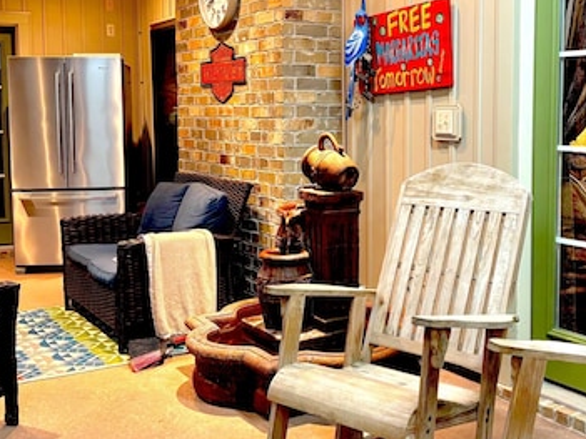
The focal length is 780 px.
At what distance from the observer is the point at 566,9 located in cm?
300

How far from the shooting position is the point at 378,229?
414cm

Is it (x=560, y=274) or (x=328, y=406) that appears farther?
(x=560, y=274)

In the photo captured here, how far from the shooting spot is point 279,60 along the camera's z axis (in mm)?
4217

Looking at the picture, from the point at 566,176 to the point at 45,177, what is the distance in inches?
166

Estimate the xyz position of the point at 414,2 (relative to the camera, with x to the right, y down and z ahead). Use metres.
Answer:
(0.59, -1.05, 3.71)

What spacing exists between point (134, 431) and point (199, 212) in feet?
5.13

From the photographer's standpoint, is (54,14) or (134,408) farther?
(54,14)

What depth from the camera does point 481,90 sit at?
334 cm

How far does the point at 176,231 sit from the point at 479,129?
1819 millimetres

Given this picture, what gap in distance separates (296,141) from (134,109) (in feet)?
11.3

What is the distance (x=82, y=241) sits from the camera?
4.87 meters

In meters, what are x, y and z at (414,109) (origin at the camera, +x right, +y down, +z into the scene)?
(0.60, -0.54, 3.77)

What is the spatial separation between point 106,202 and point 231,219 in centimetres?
205

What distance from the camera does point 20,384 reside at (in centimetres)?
355

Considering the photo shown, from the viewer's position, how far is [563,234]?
312cm

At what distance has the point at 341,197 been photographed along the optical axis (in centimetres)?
307

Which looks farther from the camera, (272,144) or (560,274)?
(272,144)

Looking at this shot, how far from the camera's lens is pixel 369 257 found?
4.24 metres

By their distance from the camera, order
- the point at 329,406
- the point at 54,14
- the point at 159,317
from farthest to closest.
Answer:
the point at 54,14, the point at 159,317, the point at 329,406

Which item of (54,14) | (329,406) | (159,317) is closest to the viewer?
(329,406)

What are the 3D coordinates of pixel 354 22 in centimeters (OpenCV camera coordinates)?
(33, -107, 416)

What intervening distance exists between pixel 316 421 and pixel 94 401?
96cm
